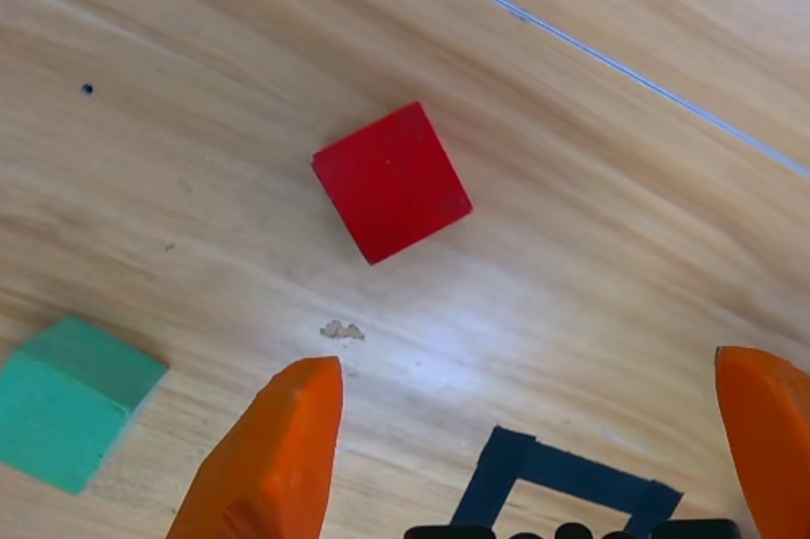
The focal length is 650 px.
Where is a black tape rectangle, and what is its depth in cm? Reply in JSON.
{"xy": [567, 476], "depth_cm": 29.8}
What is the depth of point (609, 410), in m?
0.29
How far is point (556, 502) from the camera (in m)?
0.30
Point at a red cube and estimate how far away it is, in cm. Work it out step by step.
Location: (389, 180)
Opposite edges: (362, 127), (421, 238)
Apparent size = √((421 − 362)² + (238 − 127)²) = 126 px
Actual size ≈ 4.0 cm
Depth = focal length × actual size ÷ apparent size = 650 × 4.0 ÷ 126 = 20.6 cm
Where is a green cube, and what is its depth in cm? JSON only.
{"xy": [59, 400], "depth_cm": 21.0}
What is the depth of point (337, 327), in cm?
26.0
